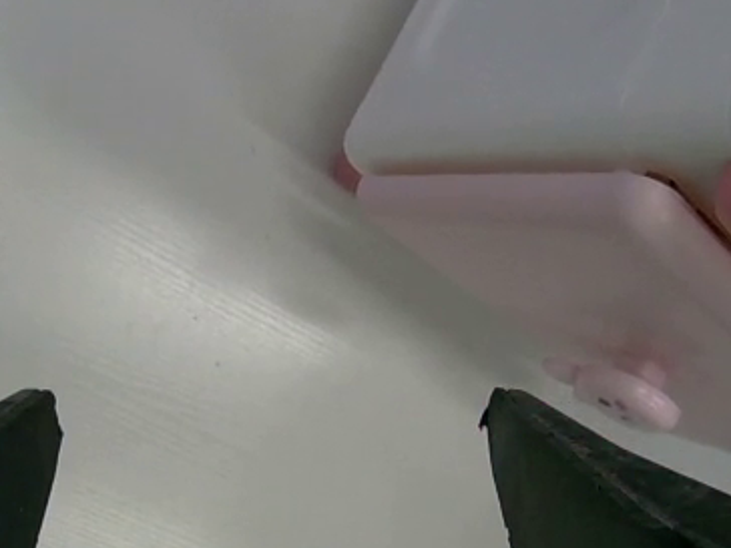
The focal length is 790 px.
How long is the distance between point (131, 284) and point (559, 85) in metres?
0.260

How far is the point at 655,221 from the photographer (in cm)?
27.5

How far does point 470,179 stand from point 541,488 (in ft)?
0.769

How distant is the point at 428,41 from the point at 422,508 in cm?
34.4

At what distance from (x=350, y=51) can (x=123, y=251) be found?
7.68 inches

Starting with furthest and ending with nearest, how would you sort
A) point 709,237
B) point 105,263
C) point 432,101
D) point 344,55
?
point 344,55 > point 105,263 > point 432,101 > point 709,237

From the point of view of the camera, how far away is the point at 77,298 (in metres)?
0.426

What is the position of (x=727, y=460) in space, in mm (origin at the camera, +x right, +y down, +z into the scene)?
(364, 189, 809)

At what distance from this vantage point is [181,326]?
1.518 ft

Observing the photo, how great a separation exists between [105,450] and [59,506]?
0.040m

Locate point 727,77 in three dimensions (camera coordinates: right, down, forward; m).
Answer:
(0.108, -0.058, 0.246)

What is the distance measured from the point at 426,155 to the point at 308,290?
0.172 m

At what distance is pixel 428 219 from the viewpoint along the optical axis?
369 millimetres

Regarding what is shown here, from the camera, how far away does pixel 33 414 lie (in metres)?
0.131

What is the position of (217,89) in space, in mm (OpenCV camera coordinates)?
(-87, -108, 462)

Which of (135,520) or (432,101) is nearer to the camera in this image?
(432,101)

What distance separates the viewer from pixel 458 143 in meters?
0.343

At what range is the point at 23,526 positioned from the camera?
125mm

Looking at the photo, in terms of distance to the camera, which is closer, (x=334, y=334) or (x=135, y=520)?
(x=135, y=520)

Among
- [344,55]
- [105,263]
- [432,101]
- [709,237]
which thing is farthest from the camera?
[344,55]

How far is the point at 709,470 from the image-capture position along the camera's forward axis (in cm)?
79.3

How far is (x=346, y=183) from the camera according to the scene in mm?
514

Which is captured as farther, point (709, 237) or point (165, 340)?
point (165, 340)
